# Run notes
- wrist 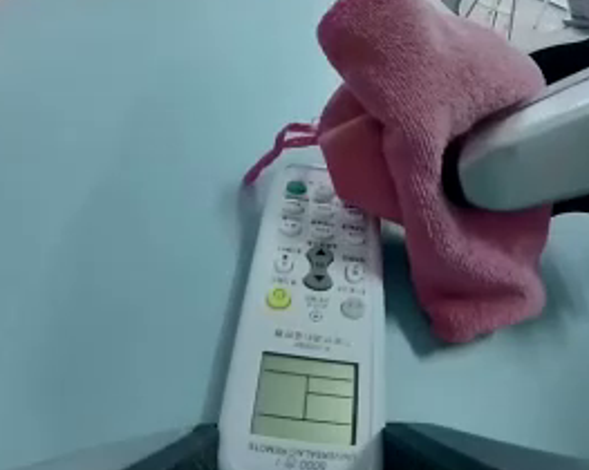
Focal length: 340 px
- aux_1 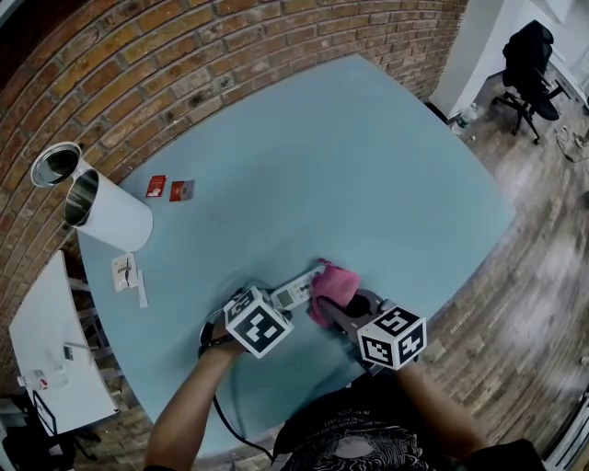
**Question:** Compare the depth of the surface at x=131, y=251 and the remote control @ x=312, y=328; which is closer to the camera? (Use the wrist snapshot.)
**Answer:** The remote control @ x=312, y=328.

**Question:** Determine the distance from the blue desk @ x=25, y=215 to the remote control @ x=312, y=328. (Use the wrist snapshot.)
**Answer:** 0.153 meters.

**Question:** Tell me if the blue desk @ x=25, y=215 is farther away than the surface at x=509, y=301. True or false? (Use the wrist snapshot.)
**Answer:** True.

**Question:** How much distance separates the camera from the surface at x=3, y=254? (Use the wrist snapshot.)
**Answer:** 0.132 meters.

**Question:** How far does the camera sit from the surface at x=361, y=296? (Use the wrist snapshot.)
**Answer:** 0.121 meters.

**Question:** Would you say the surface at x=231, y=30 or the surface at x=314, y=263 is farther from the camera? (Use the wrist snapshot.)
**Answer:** The surface at x=231, y=30.

